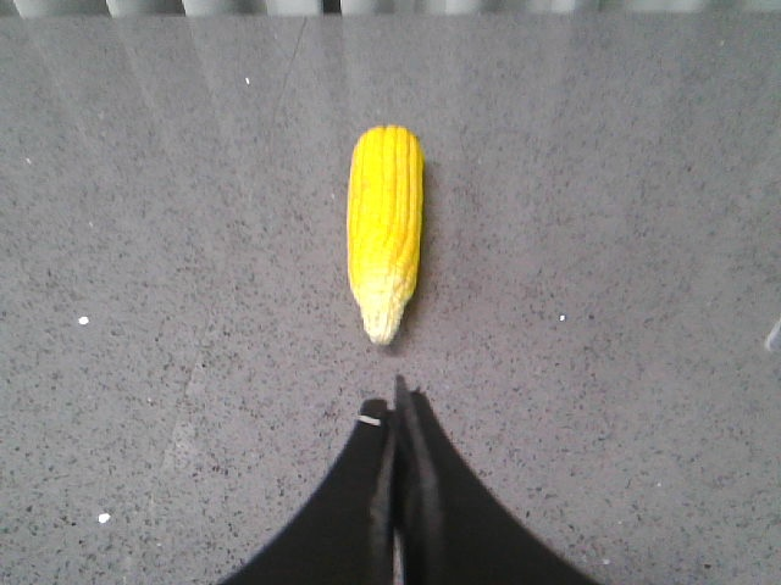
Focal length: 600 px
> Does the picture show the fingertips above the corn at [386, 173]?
No.
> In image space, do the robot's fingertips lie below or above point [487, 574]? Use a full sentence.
The robot's fingertips appear above point [487, 574] in the image.
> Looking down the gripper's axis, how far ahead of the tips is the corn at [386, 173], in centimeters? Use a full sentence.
Only counting the approach direction, the corn at [386, 173] is forward of the fingertip plane by 29.9 cm.
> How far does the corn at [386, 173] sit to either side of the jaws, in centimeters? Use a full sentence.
Relative to the jaws, the side-to-side position of the corn at [386, 173] is 0.6 cm left.
